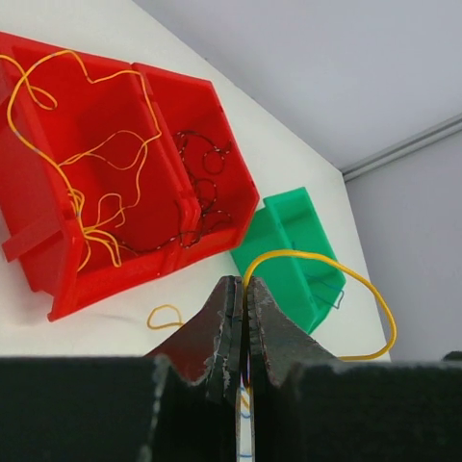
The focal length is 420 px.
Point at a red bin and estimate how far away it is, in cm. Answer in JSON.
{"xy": [186, 223], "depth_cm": 34.6}
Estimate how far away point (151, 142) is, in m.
0.343
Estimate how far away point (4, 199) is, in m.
0.292
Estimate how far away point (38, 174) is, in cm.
25.4
